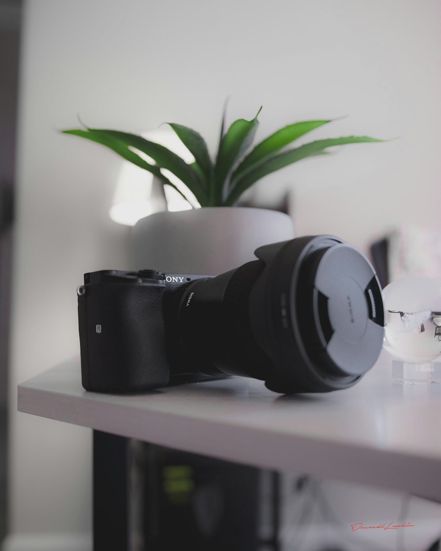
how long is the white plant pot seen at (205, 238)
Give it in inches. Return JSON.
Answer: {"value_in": 5.4}
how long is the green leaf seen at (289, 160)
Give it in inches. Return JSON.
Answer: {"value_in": 6.1}
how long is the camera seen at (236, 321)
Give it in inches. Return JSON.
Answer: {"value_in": 6.6}
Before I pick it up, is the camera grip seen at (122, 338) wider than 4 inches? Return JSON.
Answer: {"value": false}
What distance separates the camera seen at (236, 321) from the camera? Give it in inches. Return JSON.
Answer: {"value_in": 12.6}
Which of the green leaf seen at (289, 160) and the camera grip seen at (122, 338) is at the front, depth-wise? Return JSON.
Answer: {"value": "camera grip"}
